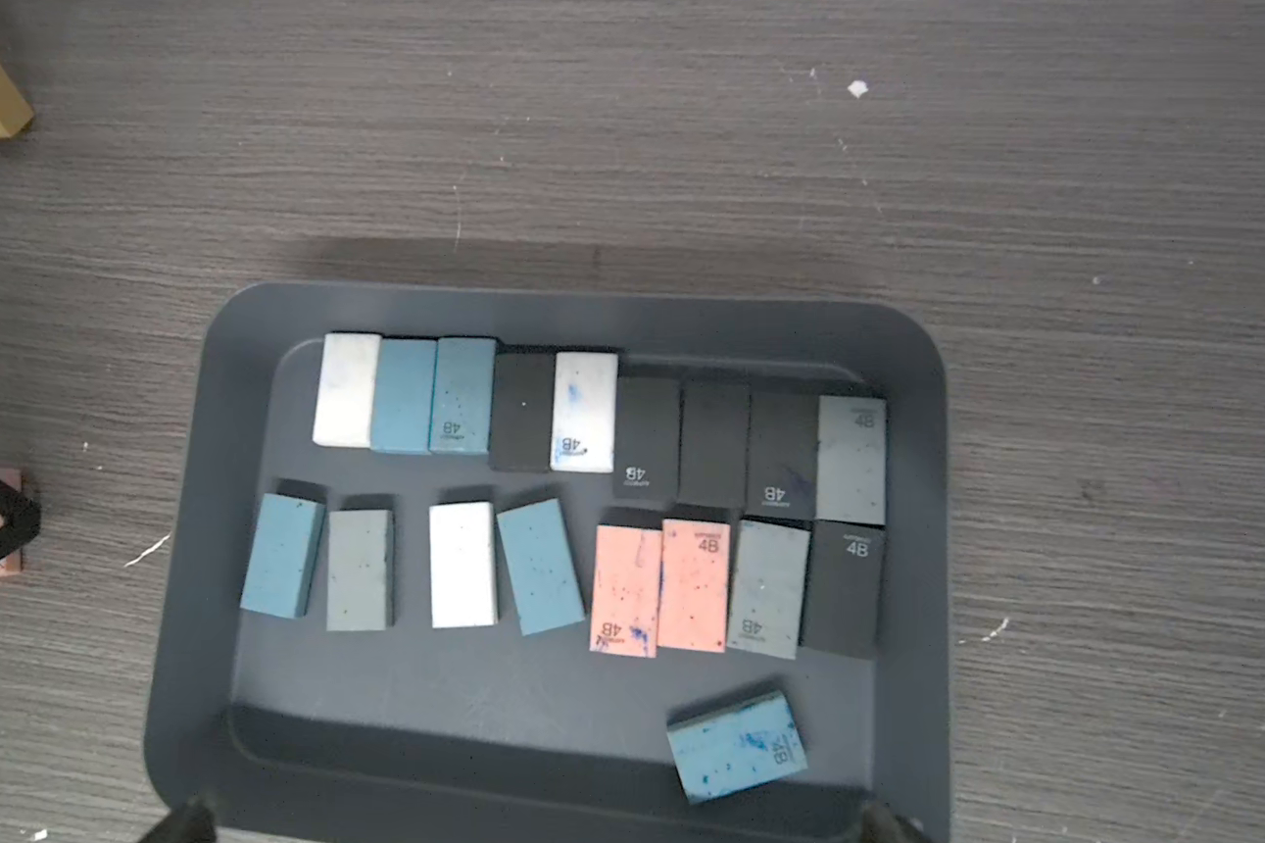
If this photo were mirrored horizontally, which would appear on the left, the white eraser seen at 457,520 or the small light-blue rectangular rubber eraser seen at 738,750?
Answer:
The small light-blue rectangular rubber eraser
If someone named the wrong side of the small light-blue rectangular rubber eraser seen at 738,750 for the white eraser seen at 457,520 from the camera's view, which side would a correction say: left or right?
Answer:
Left
